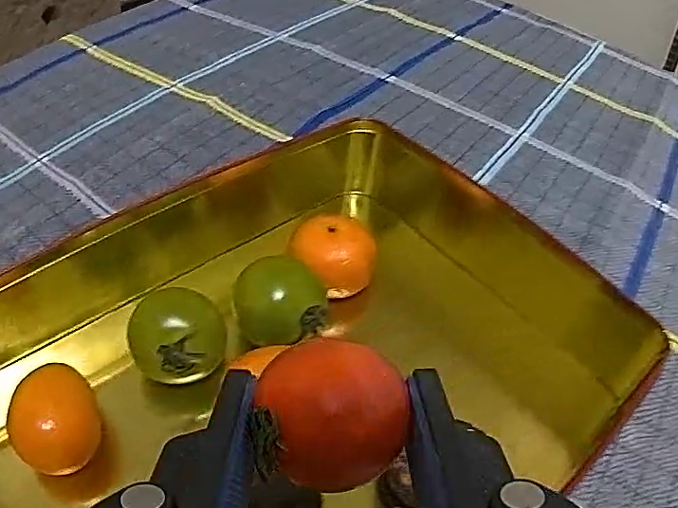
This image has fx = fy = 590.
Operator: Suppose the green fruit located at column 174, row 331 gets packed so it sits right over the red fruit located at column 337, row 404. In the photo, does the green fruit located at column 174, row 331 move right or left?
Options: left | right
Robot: right
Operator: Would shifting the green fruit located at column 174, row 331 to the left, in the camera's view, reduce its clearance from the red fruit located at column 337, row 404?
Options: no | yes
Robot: no
